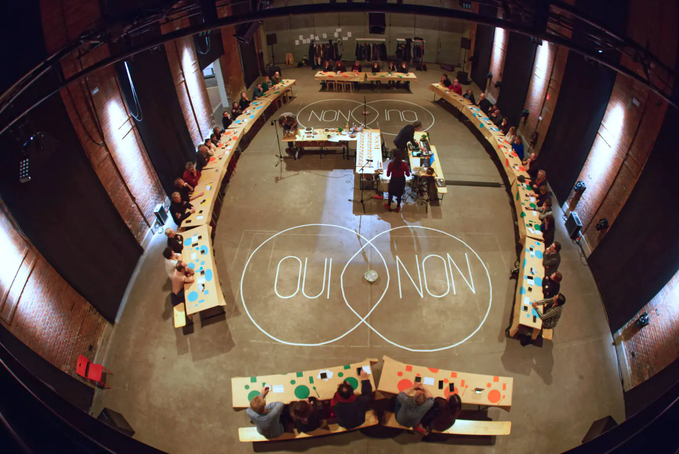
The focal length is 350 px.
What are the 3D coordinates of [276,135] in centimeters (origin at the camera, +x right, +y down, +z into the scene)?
(-260, -379, 1461)

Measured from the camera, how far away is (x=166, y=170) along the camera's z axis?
35.5 ft

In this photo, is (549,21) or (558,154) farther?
(558,154)

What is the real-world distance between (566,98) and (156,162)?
12.2 m

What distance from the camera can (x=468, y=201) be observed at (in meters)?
11.1

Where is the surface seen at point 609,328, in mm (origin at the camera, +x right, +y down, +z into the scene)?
(5820, 2191, 7617)

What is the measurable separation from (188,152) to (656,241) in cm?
1277

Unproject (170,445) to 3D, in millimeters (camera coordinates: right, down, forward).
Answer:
(-2992, 3864, 6258)

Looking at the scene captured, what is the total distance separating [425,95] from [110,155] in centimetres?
1434

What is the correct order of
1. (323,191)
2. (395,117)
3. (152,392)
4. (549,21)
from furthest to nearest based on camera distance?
(395,117) > (323,191) > (152,392) > (549,21)

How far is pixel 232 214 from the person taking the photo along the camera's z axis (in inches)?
423

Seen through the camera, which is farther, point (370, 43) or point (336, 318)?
point (370, 43)

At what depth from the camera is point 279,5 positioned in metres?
19.8

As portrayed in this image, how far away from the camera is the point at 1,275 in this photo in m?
5.34

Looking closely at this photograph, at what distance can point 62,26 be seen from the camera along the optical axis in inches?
264

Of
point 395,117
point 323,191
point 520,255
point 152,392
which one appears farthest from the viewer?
point 395,117

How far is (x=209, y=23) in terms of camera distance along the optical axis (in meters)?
4.73

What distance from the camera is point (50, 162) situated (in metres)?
6.69

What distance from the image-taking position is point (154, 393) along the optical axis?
6926 mm

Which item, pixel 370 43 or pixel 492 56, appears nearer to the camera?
pixel 492 56

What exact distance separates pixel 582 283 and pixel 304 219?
7.37 m

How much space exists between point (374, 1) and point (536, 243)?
650cm

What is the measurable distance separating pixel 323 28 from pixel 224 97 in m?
8.75
